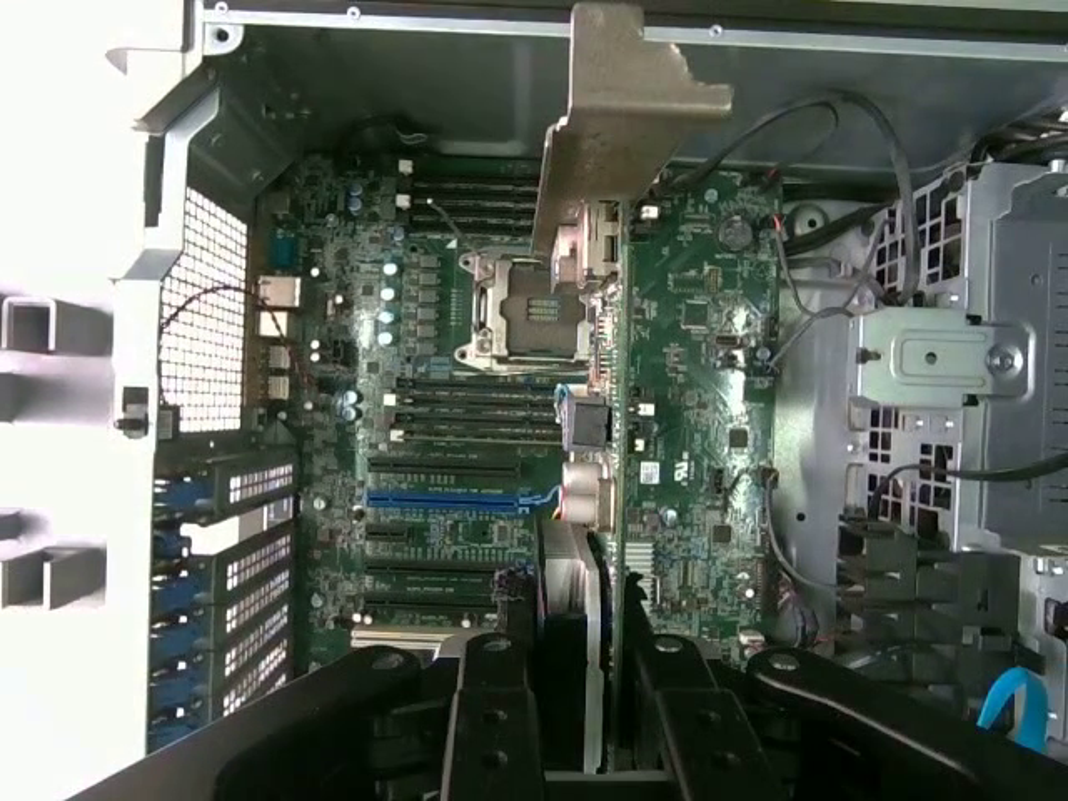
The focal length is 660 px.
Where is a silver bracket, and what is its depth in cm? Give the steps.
Position in the image: (921, 357)
Endpoints: (941, 309), (941, 408)
Size in the image = 408 - 309 = 99 px
Actual size ~ 4.8 cm
Depth = focal length * actual size / size in the image = 660 * 4.8 / 99 = 32.0 cm
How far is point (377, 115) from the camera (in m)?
0.350
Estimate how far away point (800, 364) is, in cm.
40.5
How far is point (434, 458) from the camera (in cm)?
39.2
